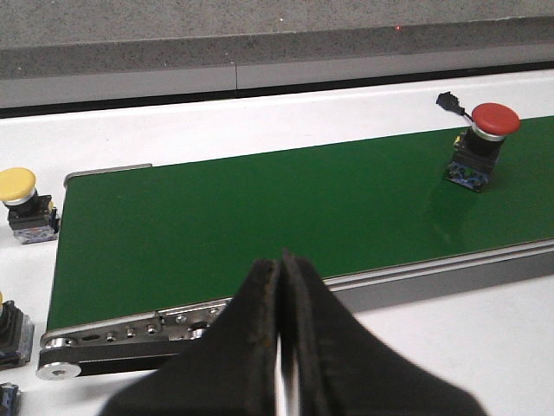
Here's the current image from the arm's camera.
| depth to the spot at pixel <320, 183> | 0.400m |
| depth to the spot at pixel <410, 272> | 0.350m |
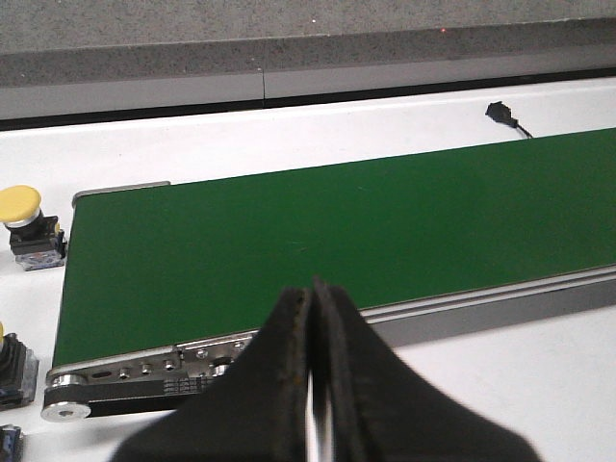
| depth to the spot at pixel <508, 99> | 0.624m |
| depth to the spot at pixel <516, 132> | 0.579m |
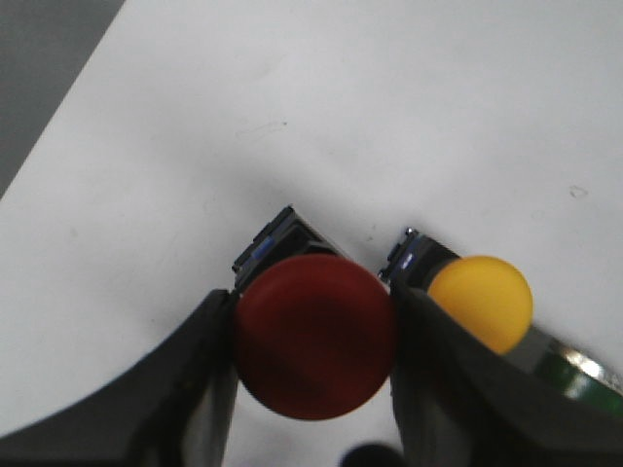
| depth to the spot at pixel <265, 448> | 0.246m |
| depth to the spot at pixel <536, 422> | 0.064m |
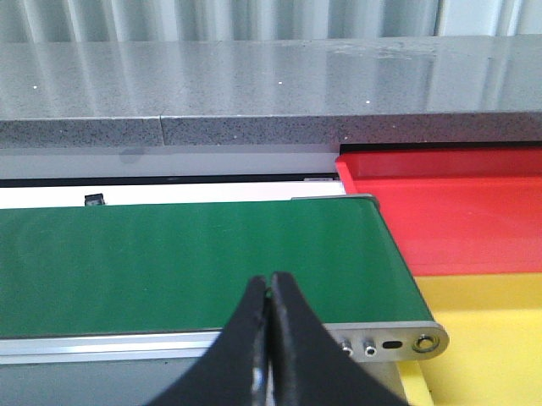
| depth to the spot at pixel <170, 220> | 0.347m |
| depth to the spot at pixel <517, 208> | 0.480m |
